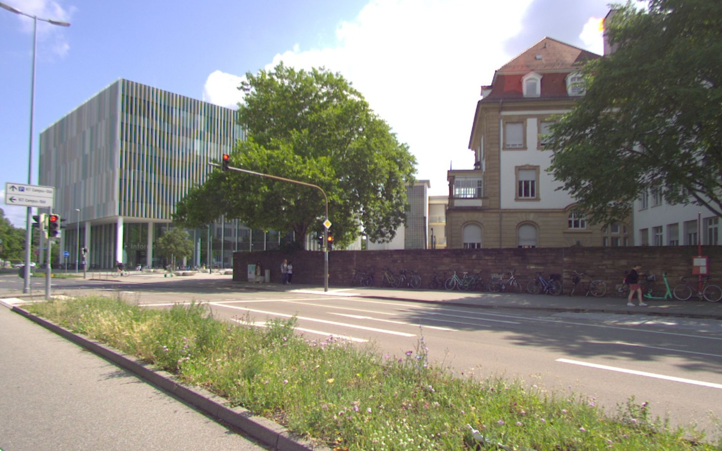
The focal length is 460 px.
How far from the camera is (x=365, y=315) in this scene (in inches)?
537

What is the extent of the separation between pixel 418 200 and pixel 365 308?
165 feet

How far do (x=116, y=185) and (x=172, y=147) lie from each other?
412 inches

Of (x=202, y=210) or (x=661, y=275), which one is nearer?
(x=661, y=275)

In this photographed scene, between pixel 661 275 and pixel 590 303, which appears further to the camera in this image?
pixel 661 275

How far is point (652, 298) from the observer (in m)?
18.3

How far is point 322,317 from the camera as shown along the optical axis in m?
13.0

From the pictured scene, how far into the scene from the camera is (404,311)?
15639mm

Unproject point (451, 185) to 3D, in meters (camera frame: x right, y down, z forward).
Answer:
(8.93, -3.84, 45.23)

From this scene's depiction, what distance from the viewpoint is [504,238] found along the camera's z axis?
38992mm

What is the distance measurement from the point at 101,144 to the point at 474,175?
60.7 metres

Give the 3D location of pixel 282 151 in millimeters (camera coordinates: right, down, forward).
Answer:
(-4602, -4195, 27638)

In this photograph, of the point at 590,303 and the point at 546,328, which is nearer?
the point at 546,328

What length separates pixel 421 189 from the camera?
65.9m

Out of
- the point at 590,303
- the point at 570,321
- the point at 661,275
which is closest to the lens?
the point at 570,321

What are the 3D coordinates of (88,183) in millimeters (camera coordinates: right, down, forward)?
(-44702, -6701, 78655)

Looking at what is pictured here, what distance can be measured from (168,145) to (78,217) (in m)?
21.7

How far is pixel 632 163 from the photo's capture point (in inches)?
683

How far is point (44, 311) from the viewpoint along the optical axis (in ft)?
39.4

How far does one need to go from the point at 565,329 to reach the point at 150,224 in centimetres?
8034

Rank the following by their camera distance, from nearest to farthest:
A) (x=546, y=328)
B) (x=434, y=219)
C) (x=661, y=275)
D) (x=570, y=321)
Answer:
(x=546, y=328) < (x=570, y=321) < (x=661, y=275) < (x=434, y=219)

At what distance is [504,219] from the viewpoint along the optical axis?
39.1 metres

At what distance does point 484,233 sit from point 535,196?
17.4ft
